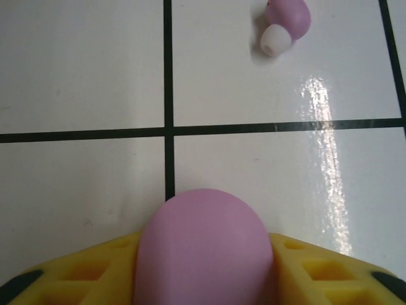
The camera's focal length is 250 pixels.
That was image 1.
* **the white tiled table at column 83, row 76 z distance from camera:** 0.109 metres
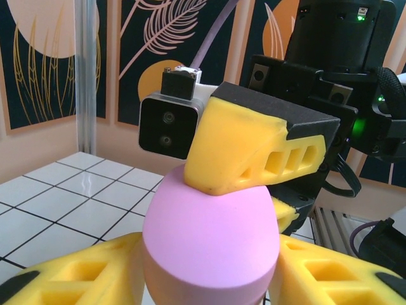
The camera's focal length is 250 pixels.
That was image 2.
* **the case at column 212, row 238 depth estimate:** 0.066 metres
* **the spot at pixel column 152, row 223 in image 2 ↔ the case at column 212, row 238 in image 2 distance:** 0.018 metres
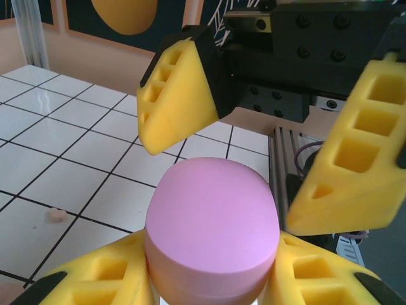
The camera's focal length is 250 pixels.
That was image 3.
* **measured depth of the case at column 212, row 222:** 0.067 metres
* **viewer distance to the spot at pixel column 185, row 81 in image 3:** 0.138 metres
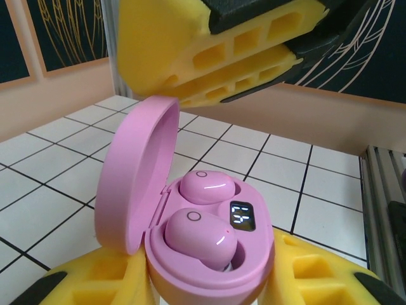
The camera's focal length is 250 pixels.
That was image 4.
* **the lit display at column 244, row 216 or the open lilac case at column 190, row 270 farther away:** the lit display
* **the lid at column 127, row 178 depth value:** 0.052 metres
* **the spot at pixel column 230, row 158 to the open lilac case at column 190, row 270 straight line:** 0.463 metres
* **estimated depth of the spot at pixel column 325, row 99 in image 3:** 0.141 metres
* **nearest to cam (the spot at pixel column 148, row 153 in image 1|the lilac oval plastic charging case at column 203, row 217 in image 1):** the lilac oval plastic charging case at column 203, row 217 in image 1
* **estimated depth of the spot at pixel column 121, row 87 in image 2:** 0.746 metres
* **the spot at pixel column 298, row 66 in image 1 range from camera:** 0.110 metres
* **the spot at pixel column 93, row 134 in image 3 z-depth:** 0.524 metres
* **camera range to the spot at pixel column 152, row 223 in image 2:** 0.071 metres
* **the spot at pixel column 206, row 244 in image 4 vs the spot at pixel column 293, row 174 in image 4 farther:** the spot at pixel column 293, row 174 in image 4
